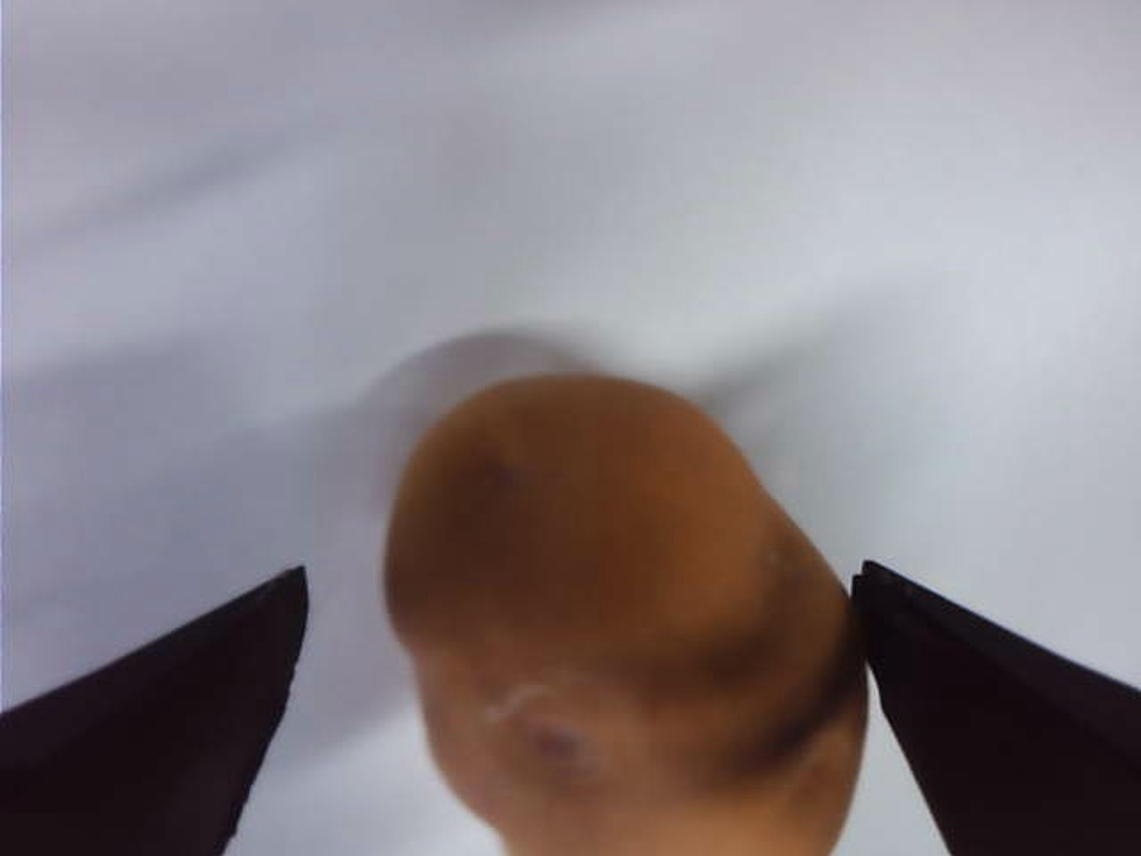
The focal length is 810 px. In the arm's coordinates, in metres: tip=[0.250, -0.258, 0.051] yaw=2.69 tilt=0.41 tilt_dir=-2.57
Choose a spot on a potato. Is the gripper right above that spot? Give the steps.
Potato: at (615, 616)
Spot straight below the gripper: (583, 593)
Error right in the image ~ -0.003 m
Error up in the image ~ 0.004 m
Image right, in the arm's axes = (cos(yaw), sin(yaw)) = (cos(2.69), sin(2.69)) = (-0.900, 0.436)
Image up, in the arm's axes = (-sin(yaw), cos(yaw)) = (-0.436, -0.900)
Move = error right * image right + error up * image up = -0.003 * (-0.900, 0.436) + 0.004 * (-0.436, -0.900) = (0.001, -0.005) m
New position = tip + move = (0.250, -0.258) + (0.001, -0.005) = (0.251, -0.263) m
Distance to move = sqrt(0.001**2 + (-0.005)**2) = 0.005 m
Lined up (within 0.02 m)? 0.005 < 0.02, so yes
